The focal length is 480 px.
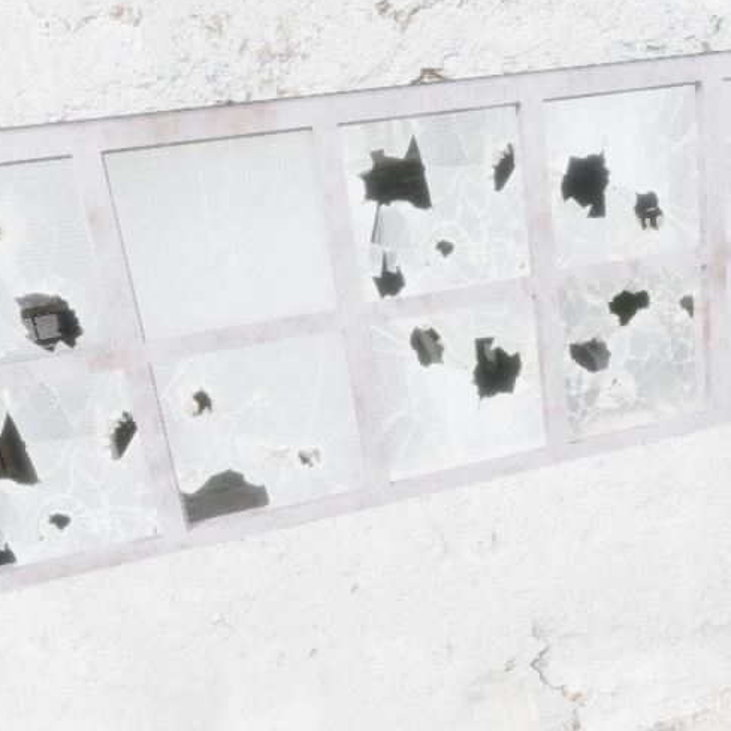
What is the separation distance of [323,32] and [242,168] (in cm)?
829

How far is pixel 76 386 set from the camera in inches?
414

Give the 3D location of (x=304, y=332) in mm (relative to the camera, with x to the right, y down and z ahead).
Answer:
(-384, -197, 2883)

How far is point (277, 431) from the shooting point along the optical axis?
48.6ft

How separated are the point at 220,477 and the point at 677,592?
9.71 meters

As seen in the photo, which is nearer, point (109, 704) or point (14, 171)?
point (109, 704)

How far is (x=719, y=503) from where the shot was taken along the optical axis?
3.79 m

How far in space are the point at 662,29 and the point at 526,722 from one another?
480cm

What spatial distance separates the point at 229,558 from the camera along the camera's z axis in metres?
2.90

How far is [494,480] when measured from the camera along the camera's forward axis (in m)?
3.29

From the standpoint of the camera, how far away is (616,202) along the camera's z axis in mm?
18058

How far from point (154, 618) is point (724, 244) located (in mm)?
4514

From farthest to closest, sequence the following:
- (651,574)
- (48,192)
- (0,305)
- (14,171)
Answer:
(0,305) > (48,192) > (14,171) > (651,574)

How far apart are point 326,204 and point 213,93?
2.76 feet

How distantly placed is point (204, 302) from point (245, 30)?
18321 mm

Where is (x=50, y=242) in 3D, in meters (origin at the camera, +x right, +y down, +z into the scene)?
(-9.93, -3.84, 14.24)

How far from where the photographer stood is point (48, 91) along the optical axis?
2362 millimetres

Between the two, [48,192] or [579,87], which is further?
[48,192]

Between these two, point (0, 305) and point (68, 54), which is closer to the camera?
point (68, 54)

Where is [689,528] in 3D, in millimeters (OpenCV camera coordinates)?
(2376, 1211, 3749)

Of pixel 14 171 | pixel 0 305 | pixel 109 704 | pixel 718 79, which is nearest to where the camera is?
pixel 109 704

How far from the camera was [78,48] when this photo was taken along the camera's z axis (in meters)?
2.38

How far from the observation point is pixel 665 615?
380cm
